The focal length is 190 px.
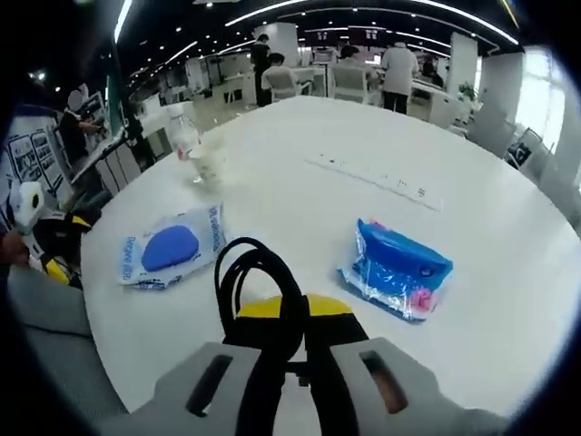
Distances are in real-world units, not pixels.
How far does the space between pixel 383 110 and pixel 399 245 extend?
0.774 meters

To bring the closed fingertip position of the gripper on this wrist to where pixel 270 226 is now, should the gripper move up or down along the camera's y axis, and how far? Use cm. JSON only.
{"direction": "up", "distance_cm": 3.9}

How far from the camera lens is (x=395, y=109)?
1.987m

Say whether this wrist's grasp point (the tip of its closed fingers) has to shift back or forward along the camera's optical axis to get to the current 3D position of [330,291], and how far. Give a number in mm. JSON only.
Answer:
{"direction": "forward", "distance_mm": 78}

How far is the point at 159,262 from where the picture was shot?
234 mm

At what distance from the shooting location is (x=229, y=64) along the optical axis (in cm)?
373.9

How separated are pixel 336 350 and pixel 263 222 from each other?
24.3cm

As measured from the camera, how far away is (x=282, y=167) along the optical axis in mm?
395

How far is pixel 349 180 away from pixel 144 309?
40.9 centimetres

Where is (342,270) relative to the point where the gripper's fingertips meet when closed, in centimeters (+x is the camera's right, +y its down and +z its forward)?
(4.3, 0.5, 7.4)

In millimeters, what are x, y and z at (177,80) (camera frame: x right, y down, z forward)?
(-3097, -3605, 3483)

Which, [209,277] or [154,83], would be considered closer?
[209,277]

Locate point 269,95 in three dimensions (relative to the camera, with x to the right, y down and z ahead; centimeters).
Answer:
(-42.2, -207.8, 287.0)

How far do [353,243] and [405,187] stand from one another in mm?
178

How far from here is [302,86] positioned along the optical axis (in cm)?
229.3

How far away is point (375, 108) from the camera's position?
72.1 centimetres

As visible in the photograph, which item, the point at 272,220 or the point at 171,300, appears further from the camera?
the point at 272,220

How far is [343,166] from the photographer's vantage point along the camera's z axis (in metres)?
0.382

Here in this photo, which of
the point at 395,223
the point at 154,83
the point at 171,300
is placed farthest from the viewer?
the point at 154,83

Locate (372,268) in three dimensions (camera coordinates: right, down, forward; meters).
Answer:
(0.095, 0.064, 0.211)

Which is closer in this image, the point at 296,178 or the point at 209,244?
the point at 209,244

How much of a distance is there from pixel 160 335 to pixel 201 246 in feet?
0.476

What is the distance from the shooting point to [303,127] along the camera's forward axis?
0.555m

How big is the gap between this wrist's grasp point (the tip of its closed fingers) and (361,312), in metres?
0.098

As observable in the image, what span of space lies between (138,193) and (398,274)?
604 mm

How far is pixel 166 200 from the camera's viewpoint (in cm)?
35.8

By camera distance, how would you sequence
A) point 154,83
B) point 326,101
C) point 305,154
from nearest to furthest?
point 305,154, point 326,101, point 154,83
